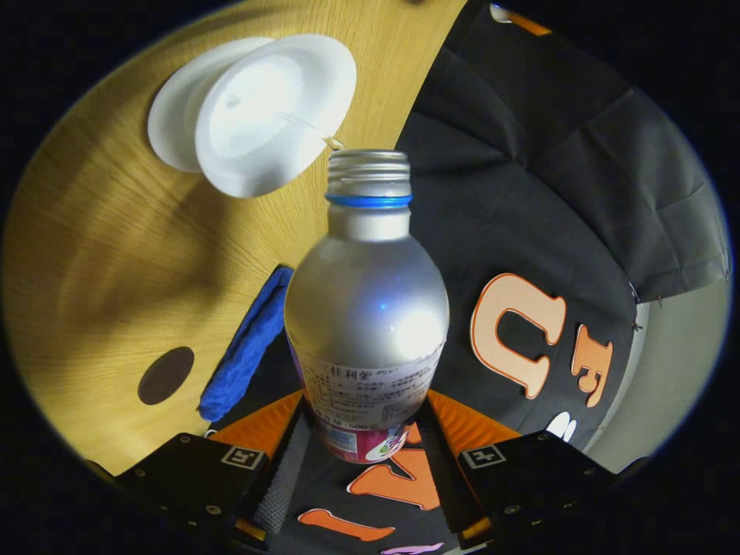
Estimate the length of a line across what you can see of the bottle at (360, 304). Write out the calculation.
Actual span ≈ 5.6 cm
Edges: (285, 326), (442, 281)
Span in the image = √((442 - 285)² + (326 - 281)²) = 163 px
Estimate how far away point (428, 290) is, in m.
0.08
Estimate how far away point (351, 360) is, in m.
0.07
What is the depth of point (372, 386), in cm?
7.7
